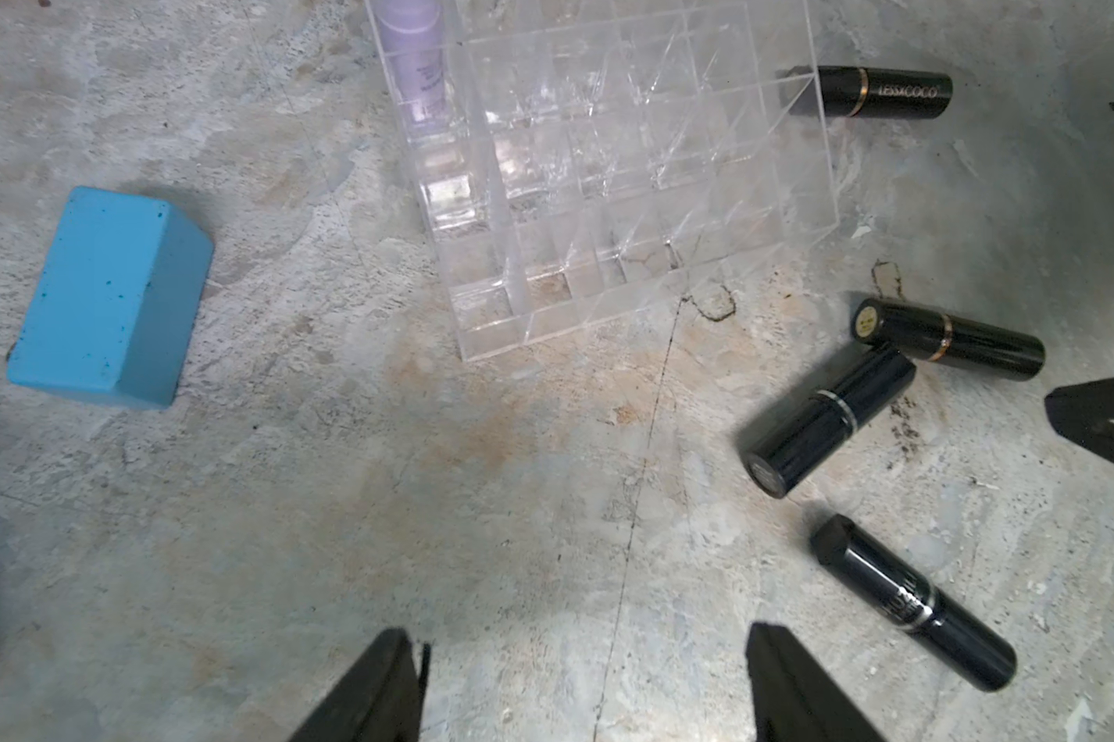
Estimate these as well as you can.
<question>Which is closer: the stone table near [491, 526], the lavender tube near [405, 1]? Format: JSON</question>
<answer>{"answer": "lavender tube"}</answer>
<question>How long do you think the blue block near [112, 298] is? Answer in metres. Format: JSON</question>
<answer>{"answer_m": 0.058}</answer>
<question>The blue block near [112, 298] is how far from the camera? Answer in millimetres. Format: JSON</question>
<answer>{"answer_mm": 150}</answer>
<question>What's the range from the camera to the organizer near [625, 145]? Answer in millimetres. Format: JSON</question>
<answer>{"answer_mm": 228}</answer>
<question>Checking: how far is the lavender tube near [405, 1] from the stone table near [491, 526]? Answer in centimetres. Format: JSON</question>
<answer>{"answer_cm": 15.0}</answer>
